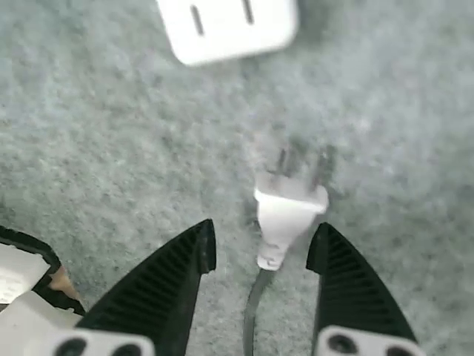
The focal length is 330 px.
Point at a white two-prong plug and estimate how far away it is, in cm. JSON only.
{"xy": [290, 203], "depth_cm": 11.2}
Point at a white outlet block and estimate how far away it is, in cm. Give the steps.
Position in the image: (208, 31)
Edges: (167, 32), (295, 32)
Size in the image = 295 - 167 = 128 px
Actual size ≈ 3.0 cm
Distance = focal length * actual size / size in the image = 330 * 3.0 / 128 = 7.7 cm
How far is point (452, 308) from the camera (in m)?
0.134
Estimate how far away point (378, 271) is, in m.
0.132
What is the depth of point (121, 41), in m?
0.104
